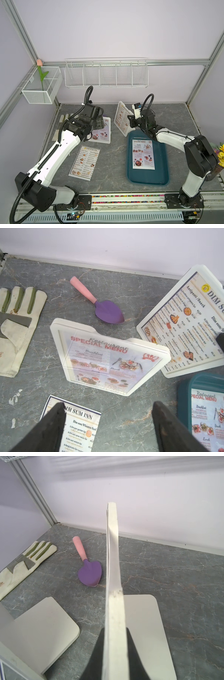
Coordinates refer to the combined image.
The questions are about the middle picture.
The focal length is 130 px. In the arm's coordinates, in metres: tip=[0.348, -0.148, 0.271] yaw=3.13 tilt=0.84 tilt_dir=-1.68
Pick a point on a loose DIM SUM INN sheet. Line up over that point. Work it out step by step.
Loose DIM SUM INN sheet: pixel (80, 421)
Spot straight below the gripper: (95, 395)
Offset right in the picture ~ -0.036 m
Offset up in the picture ~ -0.056 m
Picture right, in the arm's axes = (cos(yaw), sin(yaw)) = (cos(3.13), sin(3.13)) = (-1.000, 0.012)
Picture up, in the arm's axes = (-sin(yaw), cos(yaw)) = (-0.012, -1.000)
Move = offset right * picture right + offset up * picture up = -0.036 * (-1.000, 0.012) + (-0.056) * (-0.012, -1.000) = (0.037, 0.056) m
New position = tip + move = (0.348, -0.148) + (0.037, 0.056) = (0.385, -0.092) m
Length of the move = sqrt(0.037**2 + 0.056**2) = 0.067 m
Lined up before the move (within 0.02 m)? 0.067 >= 0.02, so no
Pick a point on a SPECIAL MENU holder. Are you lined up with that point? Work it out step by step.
SPECIAL MENU holder: pixel (110, 360)
Spot straight below the gripper: (95, 395)
Offset right in the picture ~ 0.017 m
Offset up in the picture ~ 0.055 m
Picture right, in the arm's axes = (cos(yaw), sin(yaw)) = (cos(3.13), sin(3.13)) = (-1.000, 0.012)
Picture up, in the arm's axes = (-sin(yaw), cos(yaw)) = (-0.012, -1.000)
Move = offset right * picture right + offset up * picture up = 0.017 * (-1.000, 0.012) + 0.055 * (-0.012, -1.000) = (-0.018, -0.055) m
New position = tip + move = (0.348, -0.148) + (-0.018, -0.055) = (0.330, -0.203) m
Length of the move = sqrt((-0.018)**2 + (-0.055)**2) = 0.058 m
Lined up (within 0.02 m)? 0.058 >= 0.02, so no
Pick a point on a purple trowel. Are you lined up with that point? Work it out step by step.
Purple trowel: pixel (106, 311)
Spot straight below the gripper: (95, 395)
Offset right in the picture ~ 0.028 m
Offset up in the picture ~ 0.235 m
Picture right, in the arm's axes = (cos(yaw), sin(yaw)) = (cos(3.13), sin(3.13)) = (-1.000, 0.012)
Picture up, in the arm's axes = (-sin(yaw), cos(yaw)) = (-0.012, -1.000)
Move = offset right * picture right + offset up * picture up = 0.028 * (-1.000, 0.012) + 0.235 * (-0.012, -1.000) = (-0.031, -0.235) m
New position = tip + move = (0.348, -0.148) + (-0.031, -0.235) = (0.317, -0.383) m
Length of the move = sqrt((-0.031)**2 + (-0.235)**2) = 0.237 m
Lined up (within 0.02 m)? 0.237 >= 0.02, so no
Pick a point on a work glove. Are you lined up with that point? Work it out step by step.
Work glove: pixel (7, 332)
Spot straight below the gripper: (95, 395)
Offset right in the picture ~ -0.257 m
Offset up in the picture ~ 0.158 m
Picture right, in the arm's axes = (cos(yaw), sin(yaw)) = (cos(3.13), sin(3.13)) = (-1.000, 0.012)
Picture up, in the arm's axes = (-sin(yaw), cos(yaw)) = (-0.012, -1.000)
Move = offset right * picture right + offset up * picture up = -0.257 * (-1.000, 0.012) + 0.158 * (-0.012, -1.000) = (0.255, -0.161) m
New position = tip + move = (0.348, -0.148) + (0.255, -0.161) = (0.603, -0.309) m
Length of the move = sqrt(0.255**2 + (-0.161)**2) = 0.302 m
Lined up (within 0.02 m)? 0.302 >= 0.02, so no
